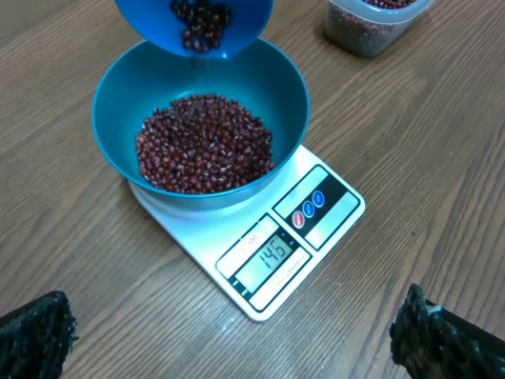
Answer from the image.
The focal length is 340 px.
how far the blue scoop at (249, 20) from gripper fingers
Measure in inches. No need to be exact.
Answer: 7
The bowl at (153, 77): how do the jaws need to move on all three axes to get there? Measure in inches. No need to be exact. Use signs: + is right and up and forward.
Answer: -3, 1, 10
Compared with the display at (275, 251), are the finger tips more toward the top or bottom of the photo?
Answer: Bottom.
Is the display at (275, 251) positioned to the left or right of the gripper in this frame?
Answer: right
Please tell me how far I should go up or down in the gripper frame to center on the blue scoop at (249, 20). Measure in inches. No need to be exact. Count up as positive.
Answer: 3
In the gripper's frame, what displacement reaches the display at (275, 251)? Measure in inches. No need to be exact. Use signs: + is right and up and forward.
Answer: 1, -4, 7
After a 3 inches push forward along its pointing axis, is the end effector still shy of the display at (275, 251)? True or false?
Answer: True.
